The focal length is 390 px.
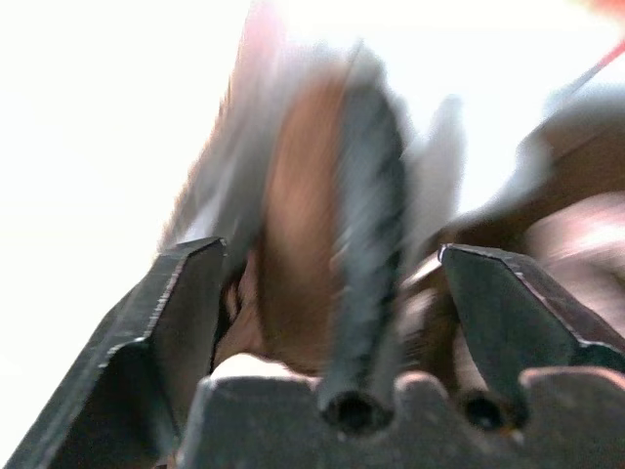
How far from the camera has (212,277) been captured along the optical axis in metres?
0.091

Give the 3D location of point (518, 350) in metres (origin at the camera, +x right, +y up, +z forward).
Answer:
(0.040, -0.022, 0.072)

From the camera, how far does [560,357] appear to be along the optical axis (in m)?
0.063

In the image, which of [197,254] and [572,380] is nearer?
[572,380]

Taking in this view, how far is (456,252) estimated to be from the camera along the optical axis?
0.095 m

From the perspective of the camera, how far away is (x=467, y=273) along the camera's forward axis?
9.0cm

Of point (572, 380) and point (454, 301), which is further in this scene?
point (454, 301)

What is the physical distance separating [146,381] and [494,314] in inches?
2.65

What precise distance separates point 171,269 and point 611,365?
0.075 meters

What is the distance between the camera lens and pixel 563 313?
64 mm

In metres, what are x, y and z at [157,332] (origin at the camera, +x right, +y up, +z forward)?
(-0.024, -0.016, 0.062)

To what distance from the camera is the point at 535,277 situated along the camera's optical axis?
0.238 feet

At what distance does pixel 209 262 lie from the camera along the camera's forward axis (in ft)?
0.293

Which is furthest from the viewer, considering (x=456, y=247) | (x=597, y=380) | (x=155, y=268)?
(x=456, y=247)

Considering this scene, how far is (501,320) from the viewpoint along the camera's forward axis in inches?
3.03

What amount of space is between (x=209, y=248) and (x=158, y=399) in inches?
1.41

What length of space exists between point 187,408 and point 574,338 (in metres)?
0.067

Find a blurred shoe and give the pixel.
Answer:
[302,254]
